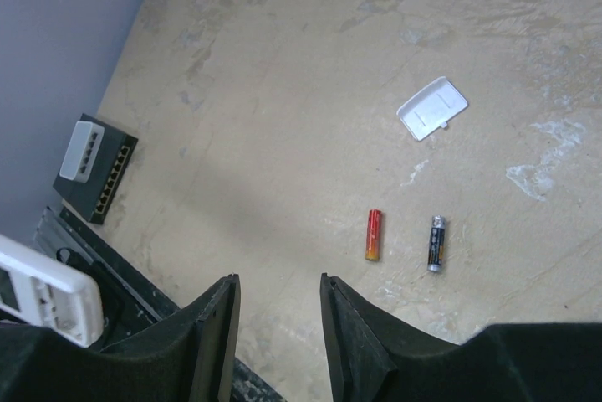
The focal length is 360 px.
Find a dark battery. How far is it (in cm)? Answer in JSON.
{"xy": [436, 239], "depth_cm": 27.4}
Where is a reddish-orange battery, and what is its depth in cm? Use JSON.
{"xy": [375, 213], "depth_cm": 31.0}
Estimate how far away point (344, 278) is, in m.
0.32
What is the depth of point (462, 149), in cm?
28.7
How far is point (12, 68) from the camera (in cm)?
63.3
